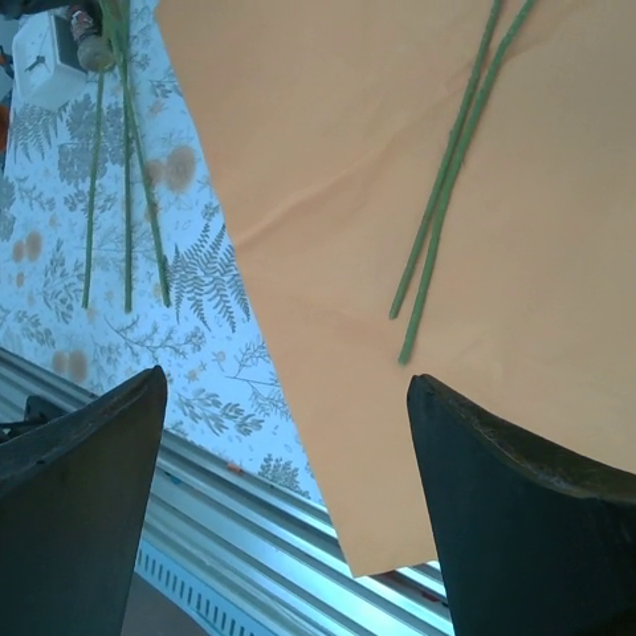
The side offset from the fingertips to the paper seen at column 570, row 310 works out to 165 mm to the right.
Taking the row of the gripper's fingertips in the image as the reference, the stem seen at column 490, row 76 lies above it.
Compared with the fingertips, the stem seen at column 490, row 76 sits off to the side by 127 mm to the right.
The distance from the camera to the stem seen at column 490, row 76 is 328 mm.
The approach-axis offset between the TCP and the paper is 118 mm.
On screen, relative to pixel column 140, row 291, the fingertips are lower.
